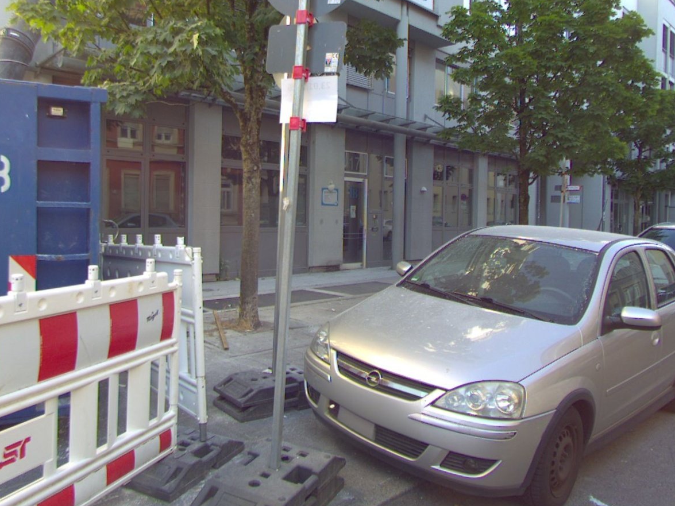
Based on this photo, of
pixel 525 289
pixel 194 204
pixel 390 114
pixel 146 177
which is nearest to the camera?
pixel 525 289

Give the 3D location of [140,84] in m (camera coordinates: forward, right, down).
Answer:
(5.47, -1.97, -1.62)

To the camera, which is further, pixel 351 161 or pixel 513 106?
pixel 351 161

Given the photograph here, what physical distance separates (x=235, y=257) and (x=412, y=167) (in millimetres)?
6664

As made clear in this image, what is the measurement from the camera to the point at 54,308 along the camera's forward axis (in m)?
6.92

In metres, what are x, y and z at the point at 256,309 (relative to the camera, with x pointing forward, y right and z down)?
(8.14, -1.16, 0.78)

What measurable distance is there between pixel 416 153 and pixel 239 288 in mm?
8212

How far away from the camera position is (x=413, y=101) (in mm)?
16274

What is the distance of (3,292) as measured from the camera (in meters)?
3.07

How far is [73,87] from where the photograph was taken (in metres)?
3.18

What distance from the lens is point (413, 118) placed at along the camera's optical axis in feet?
46.6

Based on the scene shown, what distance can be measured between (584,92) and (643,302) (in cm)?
819

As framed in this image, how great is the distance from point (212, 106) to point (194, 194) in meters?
1.69

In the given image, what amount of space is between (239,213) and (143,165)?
2.46 metres

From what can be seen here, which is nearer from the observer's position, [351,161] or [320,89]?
[320,89]

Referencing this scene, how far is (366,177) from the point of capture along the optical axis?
48.8 feet

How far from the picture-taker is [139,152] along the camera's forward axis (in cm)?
999

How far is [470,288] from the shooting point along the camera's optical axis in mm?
4067

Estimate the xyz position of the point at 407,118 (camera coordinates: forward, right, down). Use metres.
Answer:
(14.15, 1.69, -3.19)

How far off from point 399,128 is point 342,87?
453 inches

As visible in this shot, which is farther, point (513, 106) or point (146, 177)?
point (513, 106)

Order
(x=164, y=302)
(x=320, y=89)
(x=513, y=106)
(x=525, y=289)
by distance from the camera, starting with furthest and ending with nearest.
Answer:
(x=513, y=106)
(x=164, y=302)
(x=525, y=289)
(x=320, y=89)

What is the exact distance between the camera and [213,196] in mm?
11172
